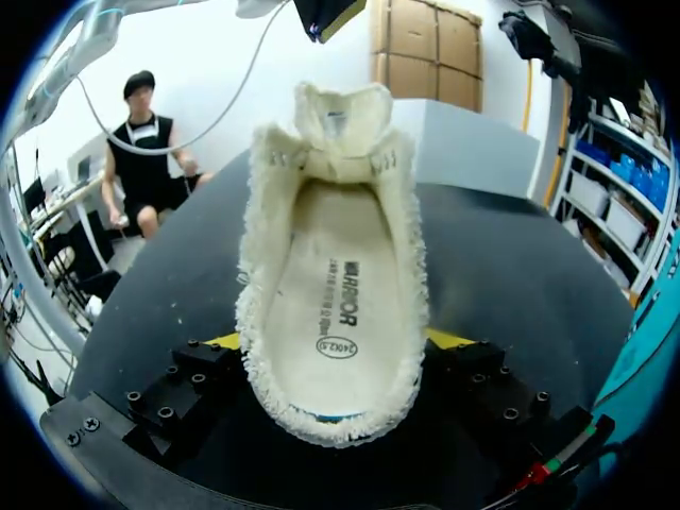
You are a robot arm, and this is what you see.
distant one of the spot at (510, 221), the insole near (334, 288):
The spot at (510, 221)
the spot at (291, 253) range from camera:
13.8 centimetres
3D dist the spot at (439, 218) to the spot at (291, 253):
18.8 centimetres
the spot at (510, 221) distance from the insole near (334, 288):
29.9 centimetres
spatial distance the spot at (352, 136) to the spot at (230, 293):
14.9 centimetres
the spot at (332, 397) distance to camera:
7.2 centimetres
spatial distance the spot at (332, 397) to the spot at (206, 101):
179.2 centimetres
